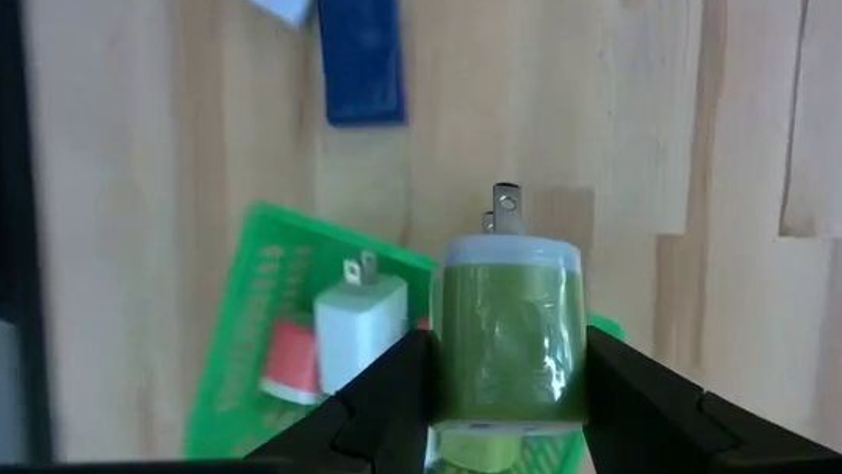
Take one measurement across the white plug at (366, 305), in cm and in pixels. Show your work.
Physical size ~ 4.7 cm
Edge pixels: (317, 354), (396, 276)
Apparent size = sqrt((396 - 317)**2 + (354 - 276)**2) = 111 px
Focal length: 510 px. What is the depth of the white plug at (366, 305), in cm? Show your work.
Distance from the camera = focal length * physical size / apparent size = 510 * 4.7 / 111 = 21.6 cm
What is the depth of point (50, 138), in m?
0.25
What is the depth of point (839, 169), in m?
0.24
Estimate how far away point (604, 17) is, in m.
0.23
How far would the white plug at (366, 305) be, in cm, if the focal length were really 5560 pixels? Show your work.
Distance from the camera = focal length * physical size / apparent size = 5560 * 4.7 / 111 = 235.4 cm
